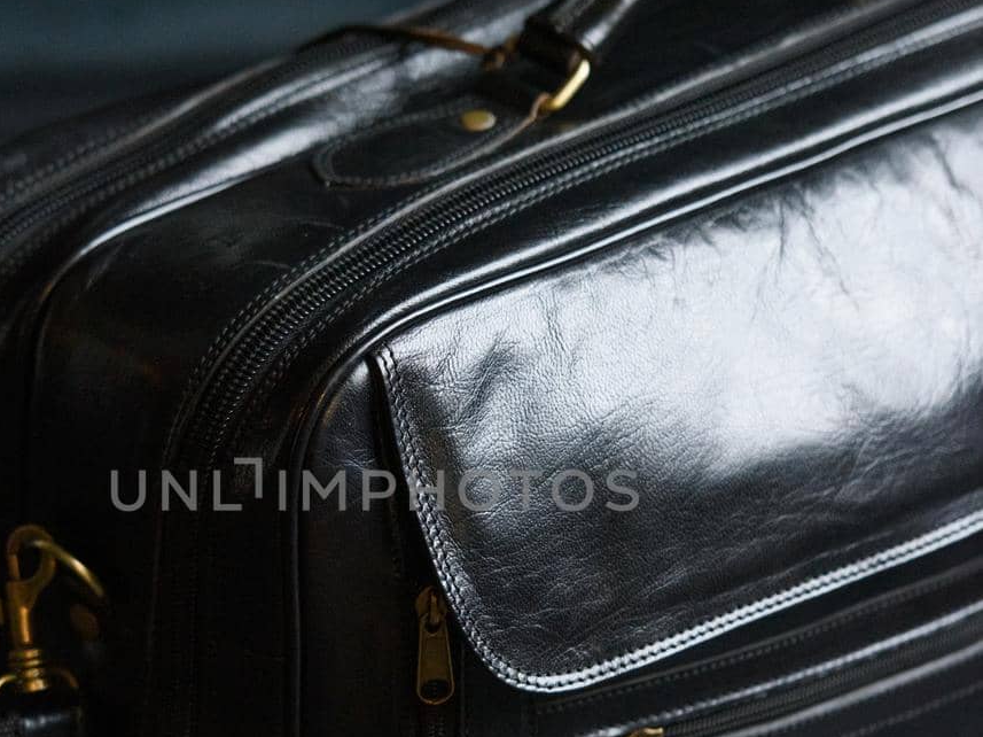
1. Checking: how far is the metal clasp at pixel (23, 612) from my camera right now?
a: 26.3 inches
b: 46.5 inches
b
